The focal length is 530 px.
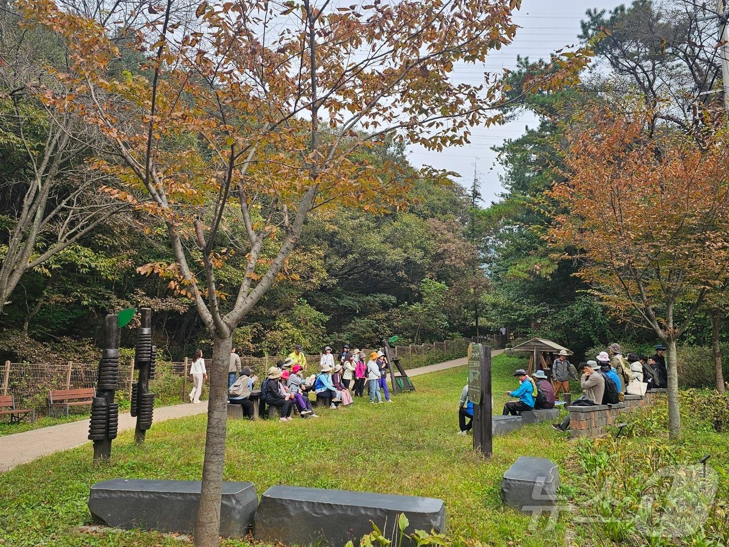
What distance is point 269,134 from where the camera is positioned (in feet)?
14.5

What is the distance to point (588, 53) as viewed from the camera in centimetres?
489

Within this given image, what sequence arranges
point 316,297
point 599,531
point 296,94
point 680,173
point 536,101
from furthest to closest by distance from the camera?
point 316,297, point 536,101, point 680,173, point 296,94, point 599,531

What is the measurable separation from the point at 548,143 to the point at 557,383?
11.5 meters

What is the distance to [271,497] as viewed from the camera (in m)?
4.58

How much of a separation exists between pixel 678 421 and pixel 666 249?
9.03 feet

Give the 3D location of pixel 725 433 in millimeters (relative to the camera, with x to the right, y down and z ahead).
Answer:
(6304, 2799, 9188)

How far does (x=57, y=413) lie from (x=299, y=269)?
1179 cm

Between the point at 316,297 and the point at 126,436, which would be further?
the point at 316,297

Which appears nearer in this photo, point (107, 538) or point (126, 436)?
point (107, 538)

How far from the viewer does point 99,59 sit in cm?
475

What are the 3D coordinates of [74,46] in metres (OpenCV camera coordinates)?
(-2.63, -2.07, 4.78)

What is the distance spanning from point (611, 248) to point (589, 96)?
15906mm

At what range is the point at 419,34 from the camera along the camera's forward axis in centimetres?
514

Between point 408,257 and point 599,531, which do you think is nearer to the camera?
point 599,531

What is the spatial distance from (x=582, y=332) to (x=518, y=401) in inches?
505

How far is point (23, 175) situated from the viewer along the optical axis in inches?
643

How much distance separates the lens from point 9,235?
17.4 metres

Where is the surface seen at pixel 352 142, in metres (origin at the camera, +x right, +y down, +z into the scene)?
(-0.12, -1.31, 5.26)

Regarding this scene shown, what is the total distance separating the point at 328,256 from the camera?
98.0ft

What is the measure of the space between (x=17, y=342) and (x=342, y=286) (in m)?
19.3

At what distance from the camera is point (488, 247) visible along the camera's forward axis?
1548 inches

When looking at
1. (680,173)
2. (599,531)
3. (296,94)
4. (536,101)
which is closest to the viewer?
(599,531)
